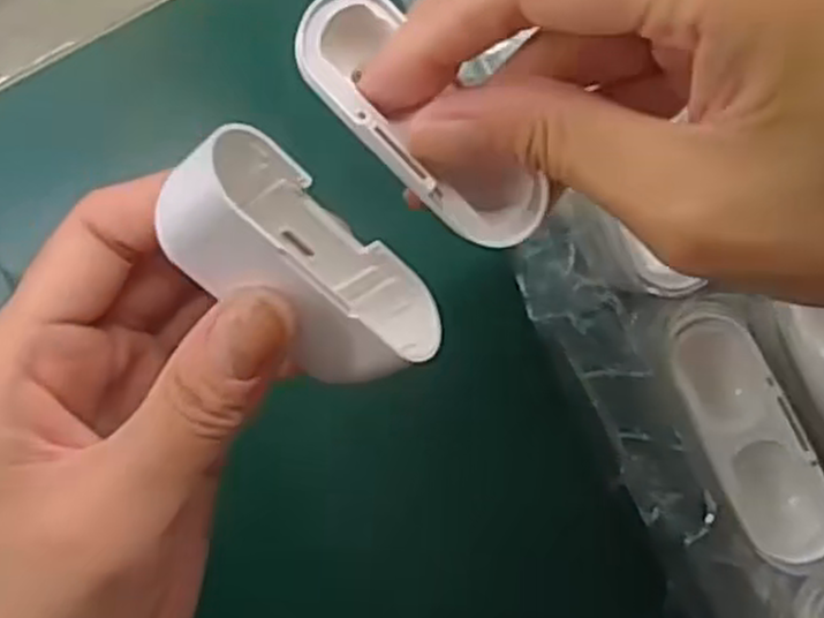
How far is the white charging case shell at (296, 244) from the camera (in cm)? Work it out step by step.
Opposite edges: (198, 145), (431, 360)
True span ≈ 6.7 cm
Span in the image = √((431 - 198)² + (360 - 145)²) = 317 px
Focal length ≈ 880 px
Distance from the camera = focal length · true span / span in the image = 880 · 6.7 / 317 = 18.6 cm
